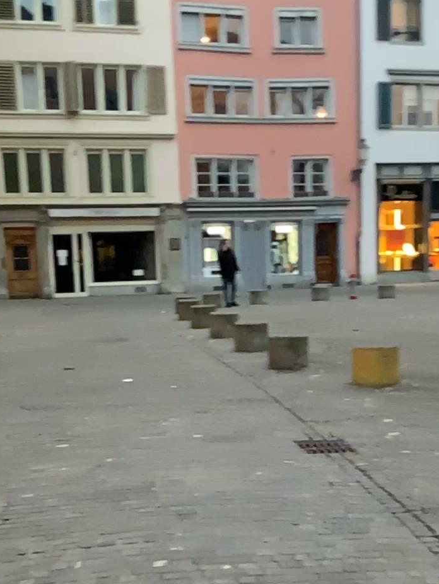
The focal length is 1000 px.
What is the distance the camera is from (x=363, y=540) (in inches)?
183

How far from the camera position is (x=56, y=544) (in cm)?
475

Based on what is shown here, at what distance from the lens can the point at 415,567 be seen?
13.8ft

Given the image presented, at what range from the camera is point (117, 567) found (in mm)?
4355
